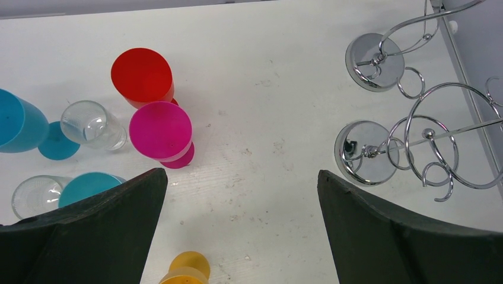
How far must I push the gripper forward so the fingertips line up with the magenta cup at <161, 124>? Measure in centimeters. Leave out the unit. 16.3
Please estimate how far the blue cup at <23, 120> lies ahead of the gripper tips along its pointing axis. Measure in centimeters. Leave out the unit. 14.5
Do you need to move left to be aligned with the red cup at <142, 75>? Yes.
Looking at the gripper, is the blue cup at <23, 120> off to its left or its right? left
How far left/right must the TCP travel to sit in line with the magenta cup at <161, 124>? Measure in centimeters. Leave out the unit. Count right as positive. -11.9
